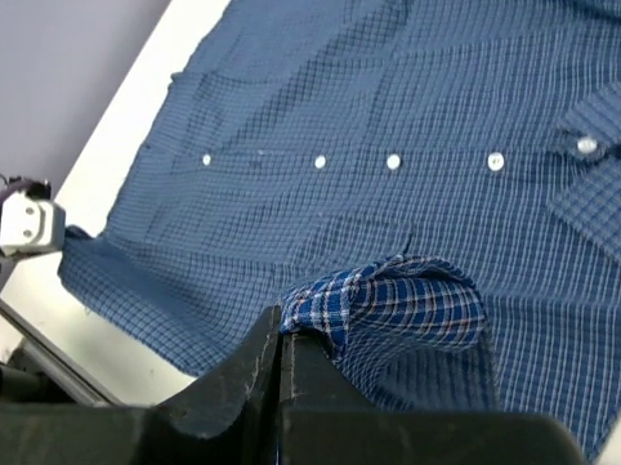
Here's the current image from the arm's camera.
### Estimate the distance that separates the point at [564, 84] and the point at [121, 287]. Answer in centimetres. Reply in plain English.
The point at [564, 84] and the point at [121, 287] are 43.8 centimetres apart.

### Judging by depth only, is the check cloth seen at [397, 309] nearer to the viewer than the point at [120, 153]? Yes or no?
yes

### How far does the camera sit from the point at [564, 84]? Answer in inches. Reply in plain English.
The estimated depth of the point at [564, 84] from the camera is 16.3 inches.

